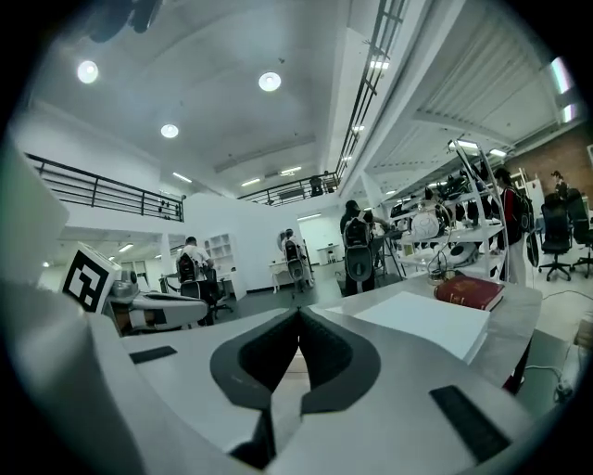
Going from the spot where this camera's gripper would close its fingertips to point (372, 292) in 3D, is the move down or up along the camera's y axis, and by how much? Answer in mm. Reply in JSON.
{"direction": "down", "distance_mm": 262}

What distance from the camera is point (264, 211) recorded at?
160.71 inches

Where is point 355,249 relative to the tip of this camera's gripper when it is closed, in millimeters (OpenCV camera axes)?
(776, 97, 1716)

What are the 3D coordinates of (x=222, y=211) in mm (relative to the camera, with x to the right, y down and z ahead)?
(-2433, -865, 4092)

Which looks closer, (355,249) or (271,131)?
(355,249)

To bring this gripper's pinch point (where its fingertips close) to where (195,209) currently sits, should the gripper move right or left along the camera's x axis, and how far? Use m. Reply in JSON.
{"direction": "left", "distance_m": 3.604}

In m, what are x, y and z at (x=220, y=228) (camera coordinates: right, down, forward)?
(-2.464, -0.299, 4.067)

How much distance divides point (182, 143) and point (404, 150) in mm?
7395

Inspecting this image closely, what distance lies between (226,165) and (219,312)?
21.723ft

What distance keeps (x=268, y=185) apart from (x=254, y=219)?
508.8 centimetres

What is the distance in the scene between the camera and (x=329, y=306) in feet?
2.252

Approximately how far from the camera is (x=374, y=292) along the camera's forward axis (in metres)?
0.710

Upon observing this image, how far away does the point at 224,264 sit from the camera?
3933mm

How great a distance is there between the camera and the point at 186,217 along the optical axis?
4.199 metres

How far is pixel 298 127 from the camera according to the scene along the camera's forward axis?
504.0 centimetres

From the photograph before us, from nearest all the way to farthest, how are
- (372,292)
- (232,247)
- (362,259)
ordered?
(372,292) < (362,259) < (232,247)

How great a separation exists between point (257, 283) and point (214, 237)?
1.967m

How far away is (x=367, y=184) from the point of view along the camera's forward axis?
9.453ft

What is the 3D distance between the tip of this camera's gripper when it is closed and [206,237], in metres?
4.982

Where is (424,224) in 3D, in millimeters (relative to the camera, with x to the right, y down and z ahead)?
(597, -63, 528)

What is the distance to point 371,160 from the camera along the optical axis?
244.2 centimetres

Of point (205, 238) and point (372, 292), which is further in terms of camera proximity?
point (205, 238)

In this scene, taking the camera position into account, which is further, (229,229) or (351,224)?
(229,229)

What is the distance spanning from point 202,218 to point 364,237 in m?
4.804

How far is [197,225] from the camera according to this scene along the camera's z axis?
4.123 meters

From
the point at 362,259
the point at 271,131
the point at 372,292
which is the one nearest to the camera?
the point at 372,292

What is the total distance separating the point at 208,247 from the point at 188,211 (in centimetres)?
164.2
